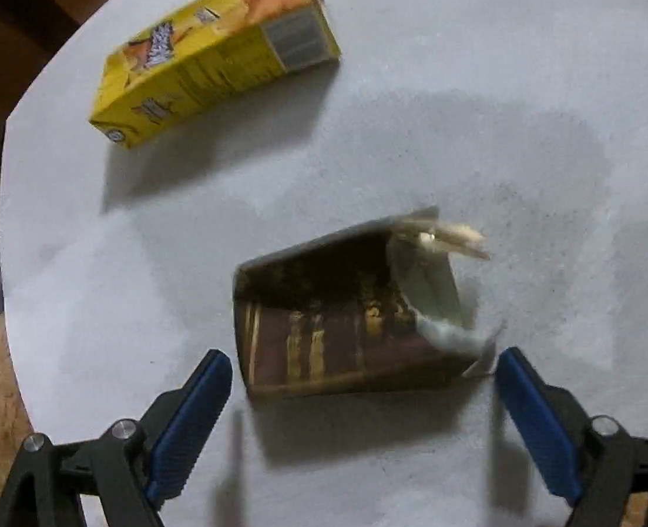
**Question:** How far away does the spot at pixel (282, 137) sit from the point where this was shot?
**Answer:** 0.150 m

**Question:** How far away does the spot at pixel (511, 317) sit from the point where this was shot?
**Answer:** 0.111 m

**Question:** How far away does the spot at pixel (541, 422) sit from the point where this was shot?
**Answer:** 0.071 m

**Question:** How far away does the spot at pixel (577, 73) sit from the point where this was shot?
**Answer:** 0.119 m

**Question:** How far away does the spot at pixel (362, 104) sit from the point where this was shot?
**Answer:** 0.144 m

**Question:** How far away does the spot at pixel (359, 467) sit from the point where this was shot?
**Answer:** 0.114 m

